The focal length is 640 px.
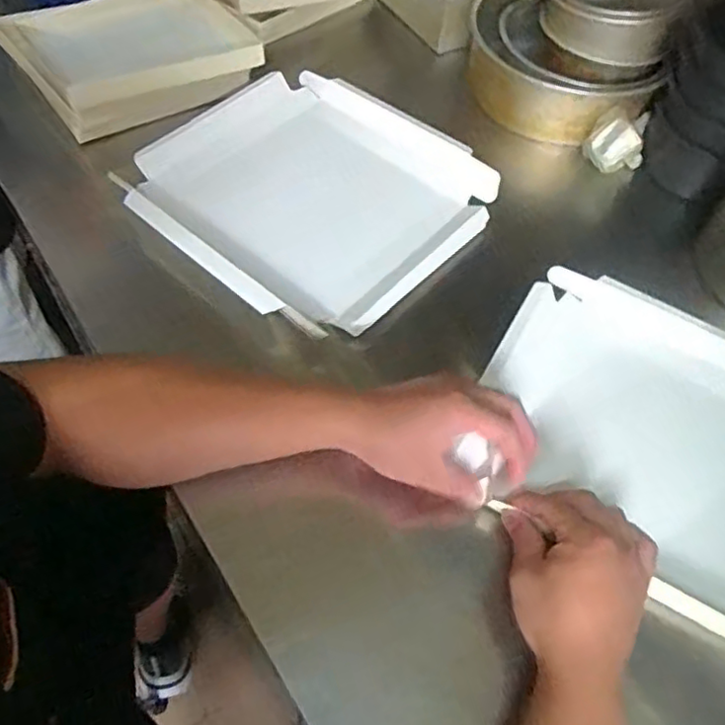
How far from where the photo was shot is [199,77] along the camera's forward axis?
702mm

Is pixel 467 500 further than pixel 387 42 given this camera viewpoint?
No

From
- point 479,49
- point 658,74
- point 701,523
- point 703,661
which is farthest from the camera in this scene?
point 479,49

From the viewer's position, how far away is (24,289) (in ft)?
3.602

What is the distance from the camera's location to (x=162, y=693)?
1.063 meters

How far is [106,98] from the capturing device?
67.3cm

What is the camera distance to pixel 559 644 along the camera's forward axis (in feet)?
1.331

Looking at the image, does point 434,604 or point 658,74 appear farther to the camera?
point 658,74

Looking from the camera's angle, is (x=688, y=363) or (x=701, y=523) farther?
(x=688, y=363)

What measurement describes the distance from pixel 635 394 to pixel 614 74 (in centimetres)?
41.4

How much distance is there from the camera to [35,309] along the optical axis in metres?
1.127

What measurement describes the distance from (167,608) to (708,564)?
2.759 ft

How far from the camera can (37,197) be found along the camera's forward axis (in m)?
1.071

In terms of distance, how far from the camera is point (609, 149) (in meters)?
0.722

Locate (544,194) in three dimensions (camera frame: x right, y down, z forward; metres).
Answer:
(0.241, -0.223, 0.842)

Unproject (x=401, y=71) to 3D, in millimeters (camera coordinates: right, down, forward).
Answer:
(61, -458, 1000)

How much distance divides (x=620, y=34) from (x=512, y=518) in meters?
0.600

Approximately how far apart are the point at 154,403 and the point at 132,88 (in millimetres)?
398

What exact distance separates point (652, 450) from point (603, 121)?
0.404 m

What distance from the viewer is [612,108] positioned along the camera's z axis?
73.7 centimetres

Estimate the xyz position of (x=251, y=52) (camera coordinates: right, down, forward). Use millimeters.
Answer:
(-125, -349, 716)

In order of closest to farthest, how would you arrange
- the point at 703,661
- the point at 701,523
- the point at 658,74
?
1. the point at 703,661
2. the point at 701,523
3. the point at 658,74

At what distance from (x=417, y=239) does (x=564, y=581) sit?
1.242 feet
